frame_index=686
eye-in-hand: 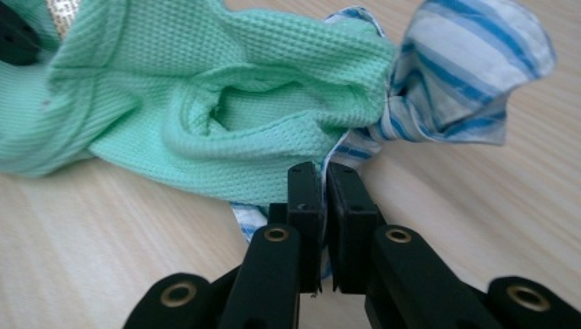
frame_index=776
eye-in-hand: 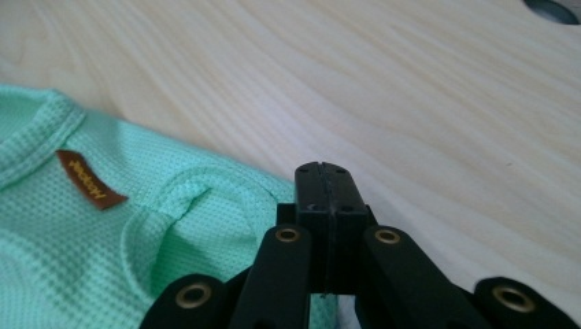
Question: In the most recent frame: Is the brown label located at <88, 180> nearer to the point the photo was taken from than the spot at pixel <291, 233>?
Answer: nope

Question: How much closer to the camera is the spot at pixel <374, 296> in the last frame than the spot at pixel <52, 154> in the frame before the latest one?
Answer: 6.5 centimetres

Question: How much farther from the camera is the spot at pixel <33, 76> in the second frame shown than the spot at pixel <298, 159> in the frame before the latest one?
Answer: 7.6 centimetres

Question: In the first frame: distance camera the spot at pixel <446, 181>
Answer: about 13.8 centimetres

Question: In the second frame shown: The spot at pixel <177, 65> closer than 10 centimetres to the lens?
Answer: nope

